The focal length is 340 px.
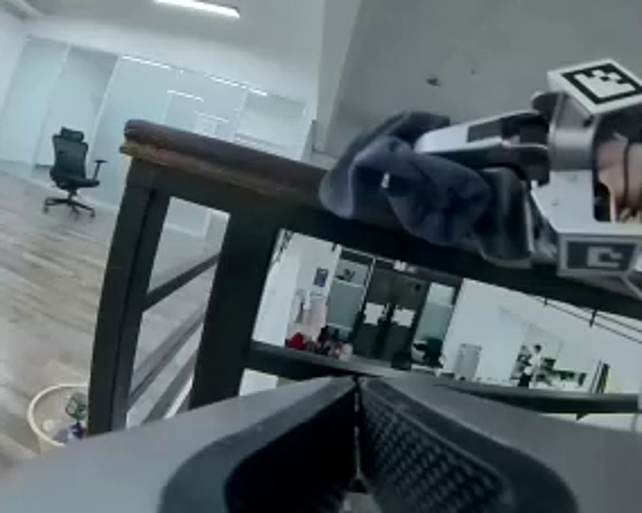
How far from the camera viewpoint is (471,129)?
268mm

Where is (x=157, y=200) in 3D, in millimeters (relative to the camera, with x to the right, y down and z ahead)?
(-233, -75, 462)

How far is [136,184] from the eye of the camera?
44.2 cm

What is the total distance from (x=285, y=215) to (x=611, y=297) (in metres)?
0.596

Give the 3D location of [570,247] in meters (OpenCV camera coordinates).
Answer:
(0.184, -0.002, 0.216)

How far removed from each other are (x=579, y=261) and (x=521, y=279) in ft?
0.970

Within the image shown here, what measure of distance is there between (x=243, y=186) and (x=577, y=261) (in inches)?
15.28

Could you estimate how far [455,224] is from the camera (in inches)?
11.51

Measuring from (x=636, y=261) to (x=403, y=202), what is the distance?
0.645 ft

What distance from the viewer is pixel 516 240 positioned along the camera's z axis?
273mm

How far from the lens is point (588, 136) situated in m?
0.201

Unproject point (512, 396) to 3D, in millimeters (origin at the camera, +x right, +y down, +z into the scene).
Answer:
(327, 256, 537)

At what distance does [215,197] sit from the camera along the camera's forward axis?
17.78 inches

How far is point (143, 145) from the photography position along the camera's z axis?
425 millimetres

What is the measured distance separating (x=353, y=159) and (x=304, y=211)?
0.180 metres

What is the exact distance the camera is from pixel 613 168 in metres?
0.207

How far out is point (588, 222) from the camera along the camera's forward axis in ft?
0.666

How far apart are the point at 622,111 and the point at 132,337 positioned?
26.01 inches
